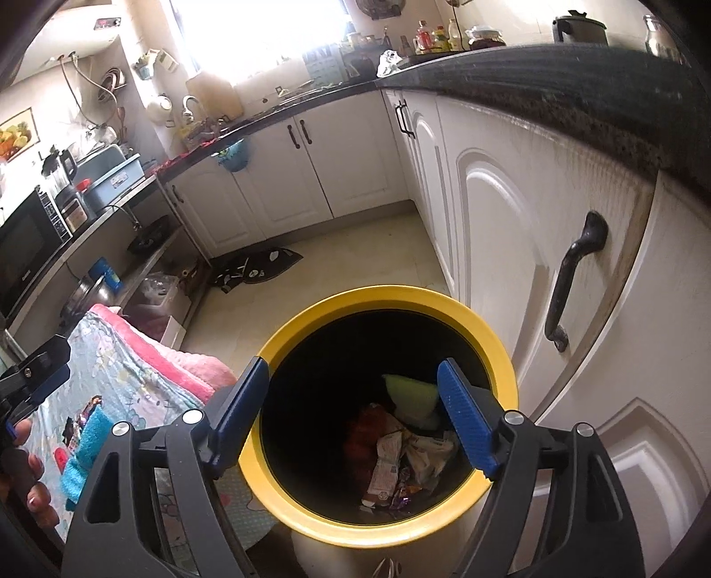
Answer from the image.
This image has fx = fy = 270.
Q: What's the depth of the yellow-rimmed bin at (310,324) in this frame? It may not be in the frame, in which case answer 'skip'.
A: Around 31.9 cm
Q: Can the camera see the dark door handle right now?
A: Yep
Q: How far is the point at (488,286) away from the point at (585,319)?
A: Around 26.0 cm
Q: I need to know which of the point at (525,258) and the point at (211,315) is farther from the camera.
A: The point at (211,315)
